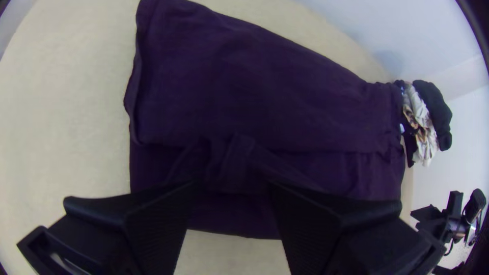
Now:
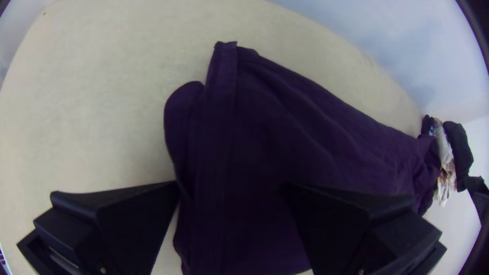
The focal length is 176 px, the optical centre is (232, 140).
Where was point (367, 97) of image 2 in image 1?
[309, 37]
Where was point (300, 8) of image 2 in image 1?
out of view
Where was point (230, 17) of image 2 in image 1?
out of view
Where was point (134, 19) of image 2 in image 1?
out of view
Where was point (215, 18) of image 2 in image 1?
out of view
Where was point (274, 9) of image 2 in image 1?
out of view
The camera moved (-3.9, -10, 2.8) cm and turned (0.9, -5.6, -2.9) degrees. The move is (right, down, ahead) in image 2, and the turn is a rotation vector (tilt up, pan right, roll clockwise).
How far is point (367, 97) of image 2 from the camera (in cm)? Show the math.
Match in image 1: (309, 37)
Lens distortion: too large to triangulate
Depth ≈ 20.0 cm
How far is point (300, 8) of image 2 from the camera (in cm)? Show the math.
Match in image 1: out of view, so can't triangulate
Depth ≈ 20.2 cm
